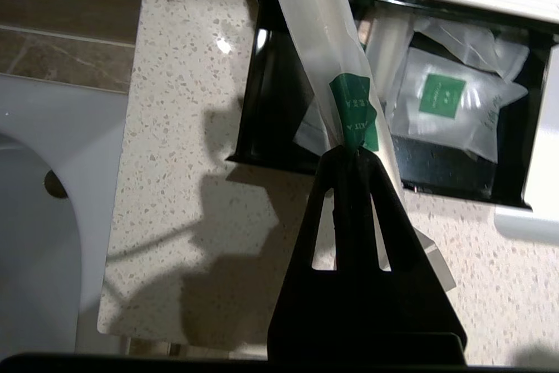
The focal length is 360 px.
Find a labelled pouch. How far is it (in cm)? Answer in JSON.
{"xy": [444, 97], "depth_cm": 27.2}
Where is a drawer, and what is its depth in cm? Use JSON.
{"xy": [274, 83], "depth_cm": 28.7}
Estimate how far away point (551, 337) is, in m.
0.31
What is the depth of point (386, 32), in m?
0.27
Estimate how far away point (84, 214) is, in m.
0.52
